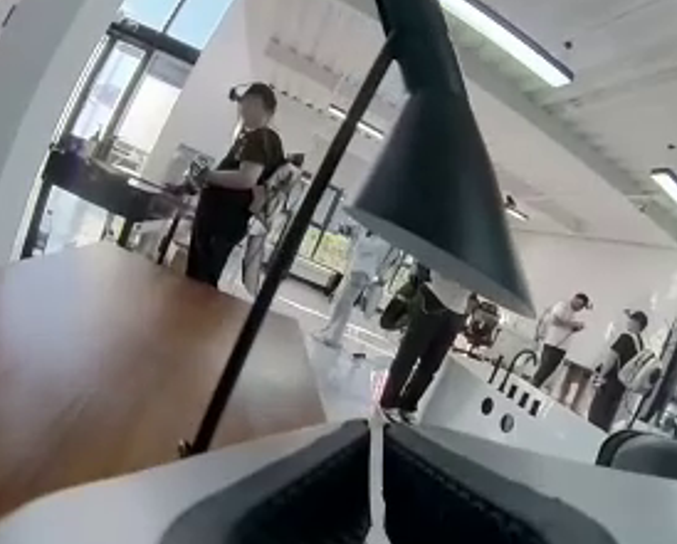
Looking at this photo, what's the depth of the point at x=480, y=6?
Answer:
1.75 meters.
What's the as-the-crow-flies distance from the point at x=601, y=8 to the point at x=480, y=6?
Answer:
0.77 meters.
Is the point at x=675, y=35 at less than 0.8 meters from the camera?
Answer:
No.
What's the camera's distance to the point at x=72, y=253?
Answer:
0.79 meters.
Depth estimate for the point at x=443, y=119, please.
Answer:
0.21 meters.
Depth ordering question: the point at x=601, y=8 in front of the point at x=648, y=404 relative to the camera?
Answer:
Yes.
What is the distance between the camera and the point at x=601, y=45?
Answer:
1.87 meters.
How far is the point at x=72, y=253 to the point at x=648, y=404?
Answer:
5.77 meters.
